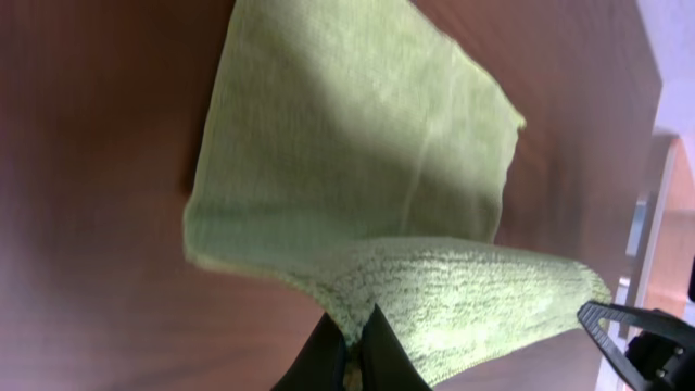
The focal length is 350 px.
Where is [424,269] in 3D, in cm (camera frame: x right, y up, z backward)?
(2.5, -2.6, -12.2)

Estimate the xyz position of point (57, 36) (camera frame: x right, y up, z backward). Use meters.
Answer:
(-0.105, 0.057, -0.125)

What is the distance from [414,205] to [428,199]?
0.057ft

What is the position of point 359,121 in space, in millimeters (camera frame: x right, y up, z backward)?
(6, 46, -218)

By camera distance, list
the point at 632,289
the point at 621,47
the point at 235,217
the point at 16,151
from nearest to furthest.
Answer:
1. the point at 16,151
2. the point at 235,217
3. the point at 621,47
4. the point at 632,289

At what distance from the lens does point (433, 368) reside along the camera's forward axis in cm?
16.9

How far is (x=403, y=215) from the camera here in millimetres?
257

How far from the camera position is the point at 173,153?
0.510 feet

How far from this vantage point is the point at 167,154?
0.154 meters

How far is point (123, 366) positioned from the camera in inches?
6.10

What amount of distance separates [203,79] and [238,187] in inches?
2.03

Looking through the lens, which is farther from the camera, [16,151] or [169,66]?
[169,66]

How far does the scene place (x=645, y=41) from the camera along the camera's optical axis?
639 mm

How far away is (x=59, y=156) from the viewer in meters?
0.130

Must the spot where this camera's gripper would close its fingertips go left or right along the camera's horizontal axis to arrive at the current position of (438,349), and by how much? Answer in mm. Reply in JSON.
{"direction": "right", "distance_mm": 41}

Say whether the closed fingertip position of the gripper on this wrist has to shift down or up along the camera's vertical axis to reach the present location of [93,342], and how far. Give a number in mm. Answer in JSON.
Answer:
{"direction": "down", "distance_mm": 28}

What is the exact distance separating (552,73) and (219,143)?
390 mm

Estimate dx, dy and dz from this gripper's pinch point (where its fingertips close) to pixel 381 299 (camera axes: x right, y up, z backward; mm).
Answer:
(10, 2, -13)

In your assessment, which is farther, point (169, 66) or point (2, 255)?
point (169, 66)

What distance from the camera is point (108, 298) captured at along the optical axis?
0.147 metres

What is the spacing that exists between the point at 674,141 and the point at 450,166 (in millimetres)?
1153

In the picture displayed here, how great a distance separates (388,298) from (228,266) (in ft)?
0.327

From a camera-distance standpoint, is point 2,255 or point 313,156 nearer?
point 2,255

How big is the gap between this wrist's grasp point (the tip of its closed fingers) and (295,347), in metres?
0.139

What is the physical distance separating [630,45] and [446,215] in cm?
54.9

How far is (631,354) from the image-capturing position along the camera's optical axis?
0.277 metres

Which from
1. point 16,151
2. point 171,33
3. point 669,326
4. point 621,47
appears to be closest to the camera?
point 16,151
